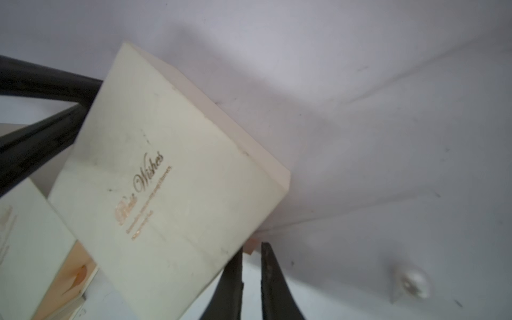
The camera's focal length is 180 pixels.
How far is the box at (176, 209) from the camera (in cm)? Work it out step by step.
Actual size ≈ 9.1 cm
Edge pixels: (82, 126), (231, 258)
Size in pixels = √((231 − 82)² + (258 − 126)²) = 199 px
Distance from the camera = focal length × actual size ÷ size in pixels = 180 × 9.1 ÷ 199 = 8.2 cm
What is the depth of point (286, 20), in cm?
9.2
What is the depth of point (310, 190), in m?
0.095
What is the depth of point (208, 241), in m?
0.072
